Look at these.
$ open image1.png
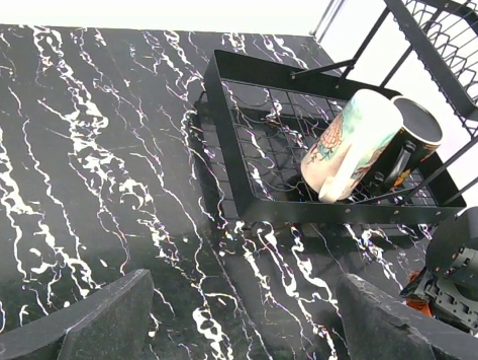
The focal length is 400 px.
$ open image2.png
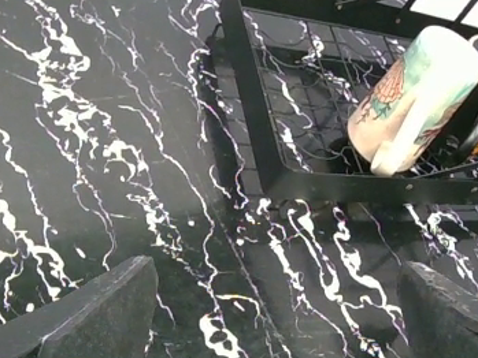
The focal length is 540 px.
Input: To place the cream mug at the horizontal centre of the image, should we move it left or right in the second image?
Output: left
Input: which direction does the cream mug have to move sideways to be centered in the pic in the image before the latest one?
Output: left
